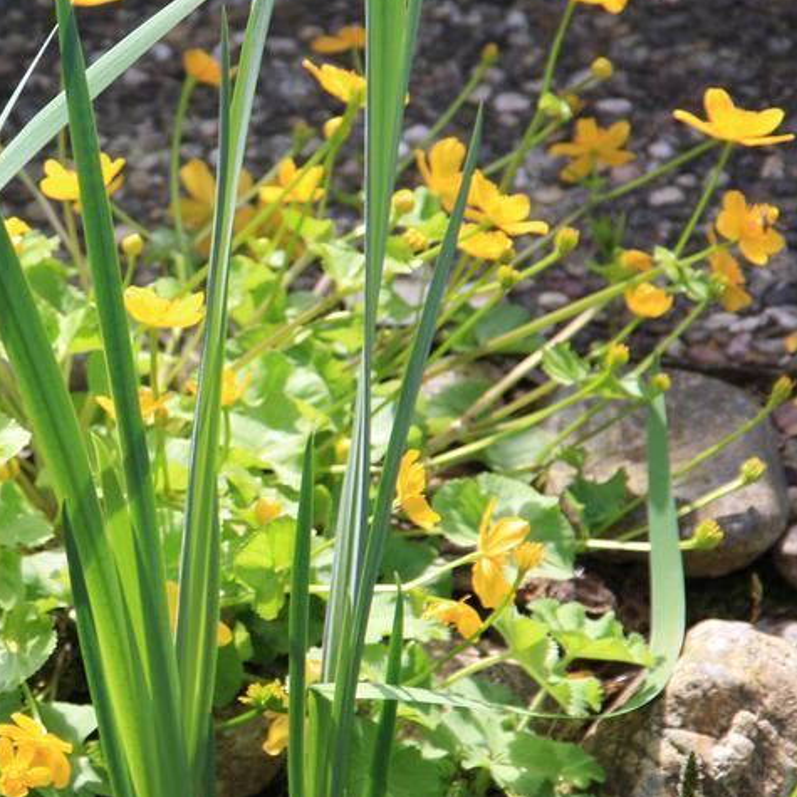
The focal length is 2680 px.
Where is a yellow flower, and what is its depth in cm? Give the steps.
Location: (735, 121)
Edge pixels: (673, 111), (794, 135)
Size in pixels = √((794 − 673)² + (135 − 111)²) = 123 px
Actual size ≈ 4.3 cm
Depth = focal length × actual size / size in pixels = 2680 × 4.3 / 123 = 93.7 cm
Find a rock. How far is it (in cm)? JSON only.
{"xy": [729, 742], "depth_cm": 92.7}
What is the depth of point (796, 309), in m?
1.17
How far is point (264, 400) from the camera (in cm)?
96.8
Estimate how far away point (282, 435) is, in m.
0.96
